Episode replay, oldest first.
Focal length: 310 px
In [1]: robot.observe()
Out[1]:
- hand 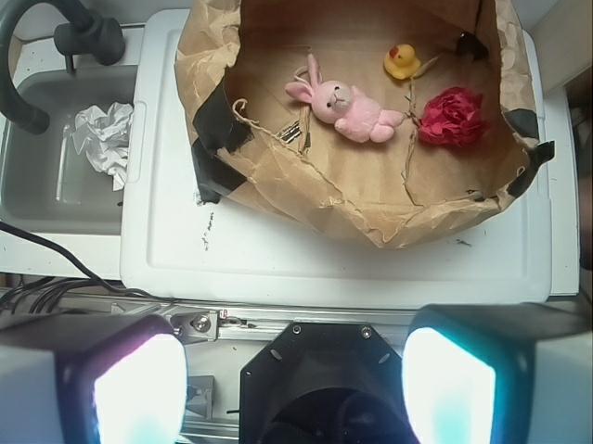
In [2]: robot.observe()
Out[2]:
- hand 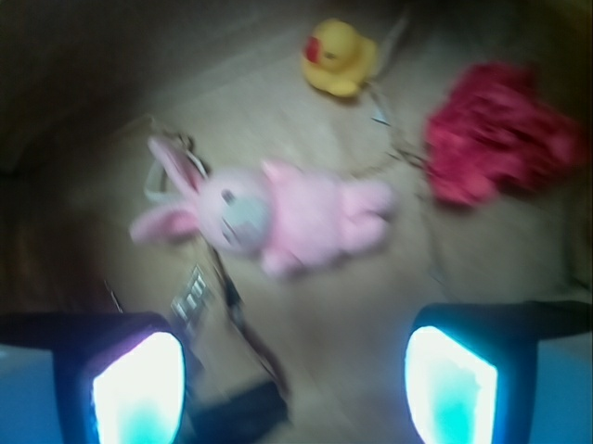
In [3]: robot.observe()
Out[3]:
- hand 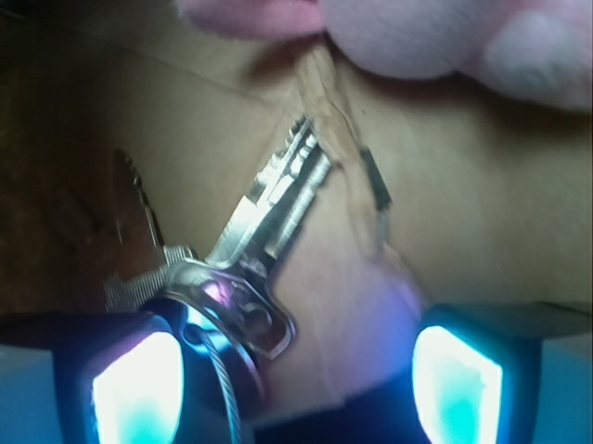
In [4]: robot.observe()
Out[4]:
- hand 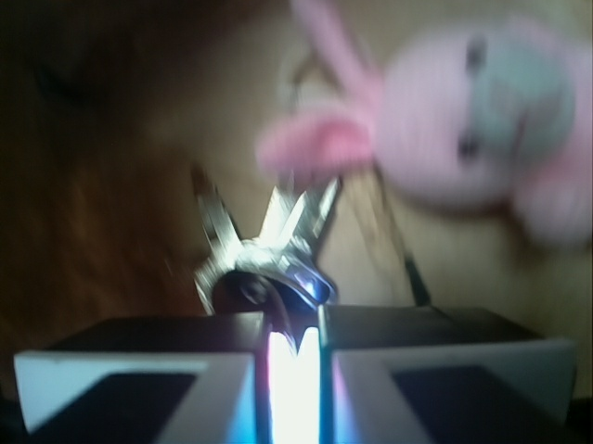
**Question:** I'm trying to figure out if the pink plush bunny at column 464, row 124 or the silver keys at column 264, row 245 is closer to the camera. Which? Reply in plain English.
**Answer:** The closer one is the pink plush bunny.

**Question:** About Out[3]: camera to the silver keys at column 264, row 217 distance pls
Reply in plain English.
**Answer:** About 7.1 cm from the camera.

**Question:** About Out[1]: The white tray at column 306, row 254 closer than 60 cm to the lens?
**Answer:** yes

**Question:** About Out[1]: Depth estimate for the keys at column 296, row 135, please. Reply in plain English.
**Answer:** The camera is 28.9 cm from the keys at column 296, row 135.

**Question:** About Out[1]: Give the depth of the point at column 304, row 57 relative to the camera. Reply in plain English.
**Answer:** Somewhere near 30.1 cm.

